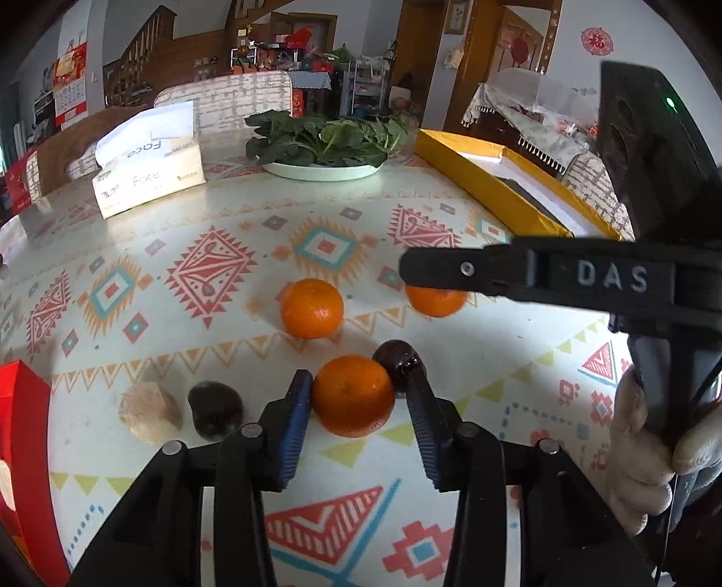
Q1. Give the depth of the orange at (352,397) relative to the camera. Round it.
A1. approximately 11 centimetres

Q2. How far back from the lens is the patterned tablecloth at (225,280)? Round it.
A2. approximately 18 centimetres

Q3. Work out which of the spot at pixel (557,325) and the dark round fruit at (399,365) is closer to the camera.
A3. the dark round fruit at (399,365)

Q4. Compare the depth of the spot at pixel (307,89) and the spot at pixel (135,402); which is closer to the camera?
A4. the spot at pixel (135,402)

